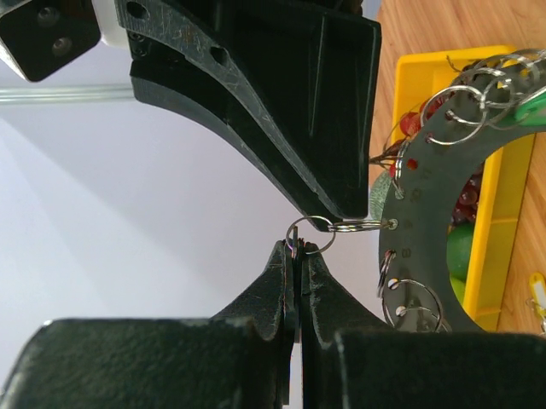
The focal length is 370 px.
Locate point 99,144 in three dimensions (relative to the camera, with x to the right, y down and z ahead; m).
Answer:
(-0.405, -0.141, 0.898)

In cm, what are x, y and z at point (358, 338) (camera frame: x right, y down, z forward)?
(0.8, 1.3, 3.6)

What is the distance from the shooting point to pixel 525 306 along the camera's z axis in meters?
0.411

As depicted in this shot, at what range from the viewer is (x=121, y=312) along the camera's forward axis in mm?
751

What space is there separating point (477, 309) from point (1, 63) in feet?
3.438

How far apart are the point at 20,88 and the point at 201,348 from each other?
110.3 cm

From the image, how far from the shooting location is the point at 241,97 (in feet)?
0.474

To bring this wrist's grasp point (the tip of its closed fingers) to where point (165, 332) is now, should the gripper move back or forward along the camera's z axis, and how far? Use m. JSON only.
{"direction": "back", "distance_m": 0.114}

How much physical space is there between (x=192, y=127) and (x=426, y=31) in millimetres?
578

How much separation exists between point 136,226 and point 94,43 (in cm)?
68.6

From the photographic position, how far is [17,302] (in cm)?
74.8

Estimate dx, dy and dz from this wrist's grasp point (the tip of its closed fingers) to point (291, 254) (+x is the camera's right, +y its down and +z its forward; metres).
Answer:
(-0.004, -0.001, -0.018)

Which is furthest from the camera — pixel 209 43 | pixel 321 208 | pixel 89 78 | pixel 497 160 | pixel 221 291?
pixel 89 78

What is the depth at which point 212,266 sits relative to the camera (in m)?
0.801

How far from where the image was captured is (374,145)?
828mm

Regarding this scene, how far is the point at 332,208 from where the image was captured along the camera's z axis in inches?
5.61

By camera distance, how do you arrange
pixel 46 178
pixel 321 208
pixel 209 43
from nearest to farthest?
pixel 209 43 → pixel 321 208 → pixel 46 178

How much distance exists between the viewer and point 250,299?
0.299 ft

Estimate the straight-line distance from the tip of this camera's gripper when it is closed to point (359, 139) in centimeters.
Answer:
5.1

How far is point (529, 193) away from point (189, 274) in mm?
630

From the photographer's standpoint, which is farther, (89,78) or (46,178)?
(89,78)

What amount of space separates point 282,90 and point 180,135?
823 mm

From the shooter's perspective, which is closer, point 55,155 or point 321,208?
point 321,208

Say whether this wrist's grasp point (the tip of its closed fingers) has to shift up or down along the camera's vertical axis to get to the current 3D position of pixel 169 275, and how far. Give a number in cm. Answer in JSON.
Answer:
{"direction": "down", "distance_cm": 13.0}

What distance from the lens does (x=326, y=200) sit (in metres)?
0.142

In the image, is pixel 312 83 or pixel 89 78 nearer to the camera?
pixel 312 83

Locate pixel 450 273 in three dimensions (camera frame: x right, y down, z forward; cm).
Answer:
(23.2, 9.0, 46.2)
